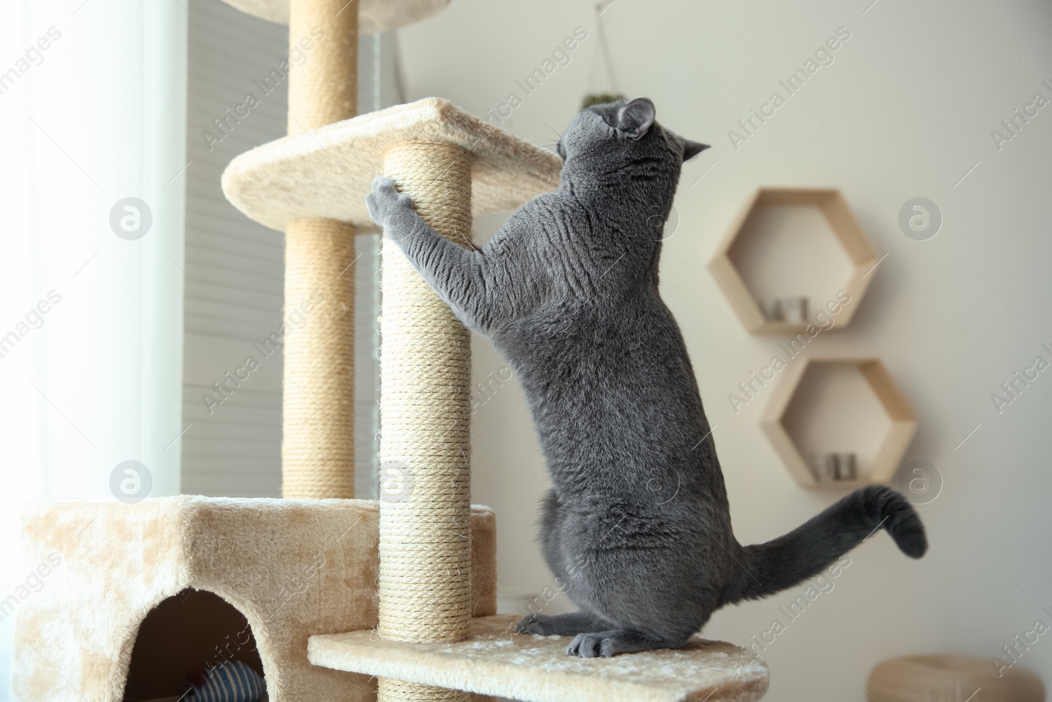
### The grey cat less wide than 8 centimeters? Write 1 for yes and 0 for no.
0

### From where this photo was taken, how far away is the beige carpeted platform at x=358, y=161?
106.7 centimeters.

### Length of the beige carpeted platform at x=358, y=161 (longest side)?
32.6 centimeters.

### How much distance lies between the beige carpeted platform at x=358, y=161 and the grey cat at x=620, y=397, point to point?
35.1 centimeters.

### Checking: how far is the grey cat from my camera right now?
94.6 centimeters.

